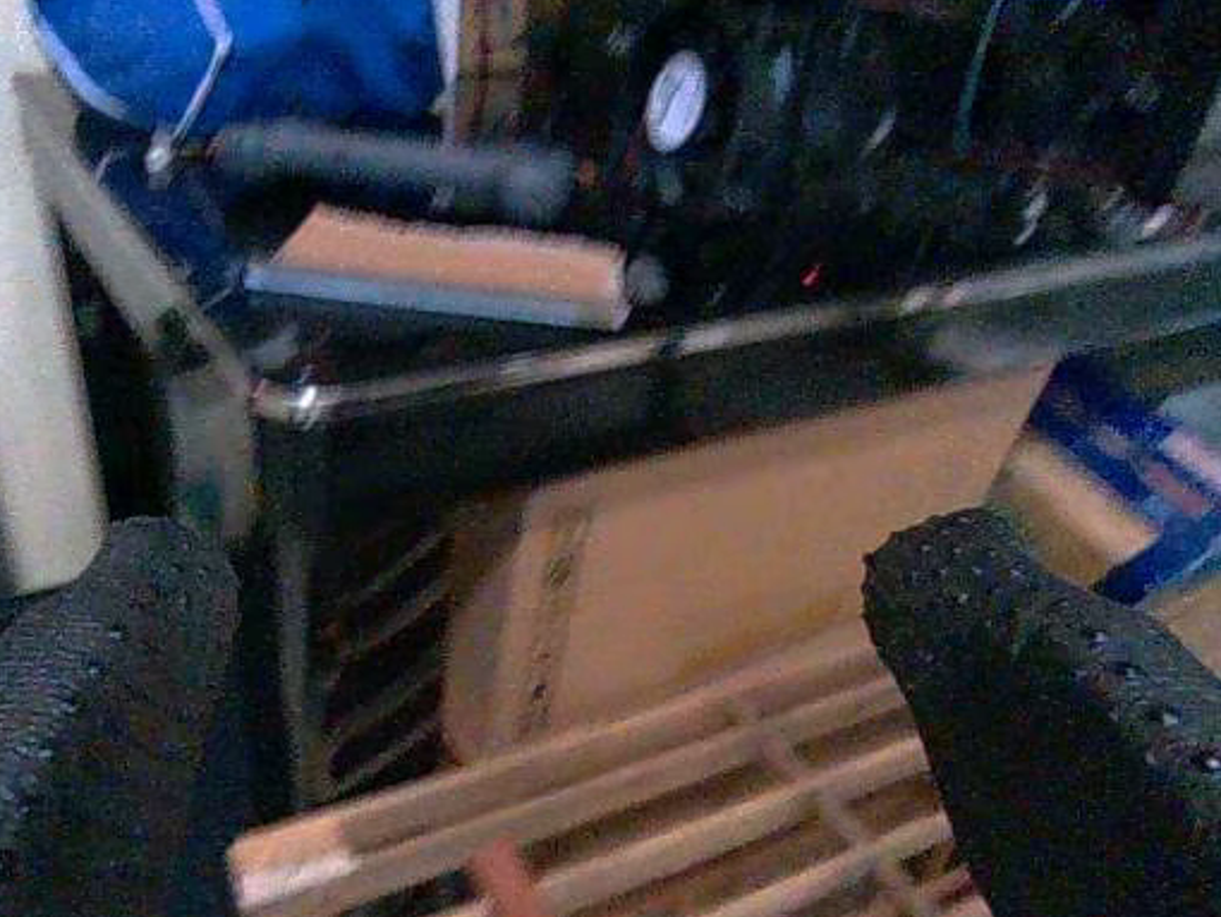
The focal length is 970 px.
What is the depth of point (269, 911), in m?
0.425
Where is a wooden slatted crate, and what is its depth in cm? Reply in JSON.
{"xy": [745, 815], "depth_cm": 48.2}
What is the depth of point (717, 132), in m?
0.540
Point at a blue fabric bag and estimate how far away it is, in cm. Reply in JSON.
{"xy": [183, 25], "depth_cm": 61.1}
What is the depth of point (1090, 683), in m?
0.073
